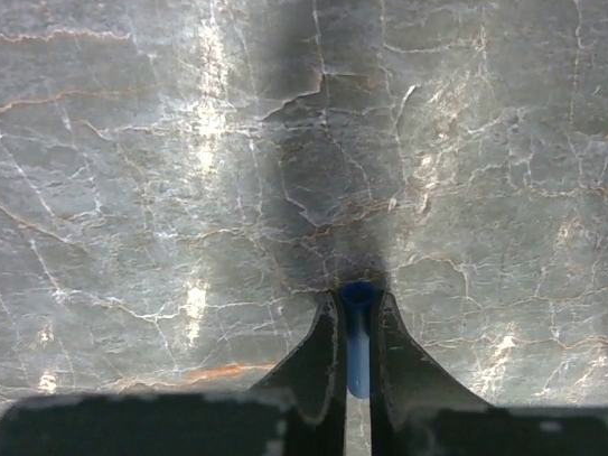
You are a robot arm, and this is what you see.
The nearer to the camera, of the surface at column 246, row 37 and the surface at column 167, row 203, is the surface at column 246, row 37.
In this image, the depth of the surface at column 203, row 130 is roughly 12.1 cm.
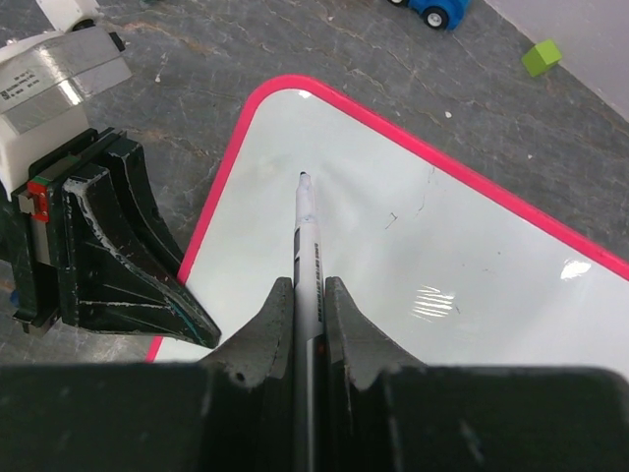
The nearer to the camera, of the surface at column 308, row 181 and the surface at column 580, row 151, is the surface at column 308, row 181.
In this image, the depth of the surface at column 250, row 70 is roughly 41.2 cm.
